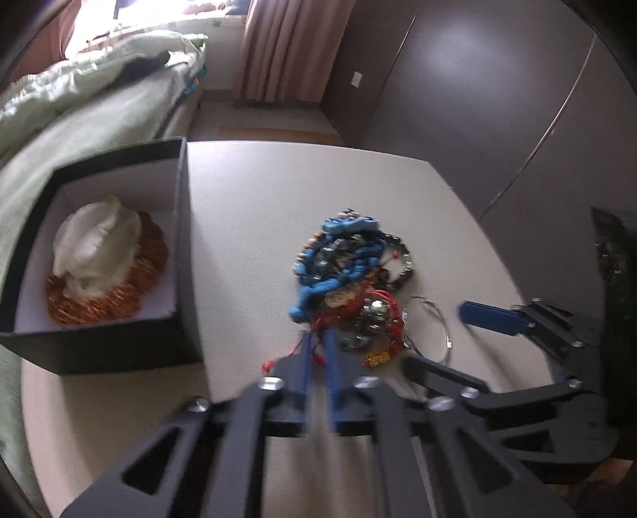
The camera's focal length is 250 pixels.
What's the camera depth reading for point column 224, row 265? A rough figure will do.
6 inches.

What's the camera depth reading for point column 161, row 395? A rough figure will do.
4 inches.

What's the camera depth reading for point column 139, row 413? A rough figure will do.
3 inches.

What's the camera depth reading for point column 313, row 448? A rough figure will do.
4 inches.

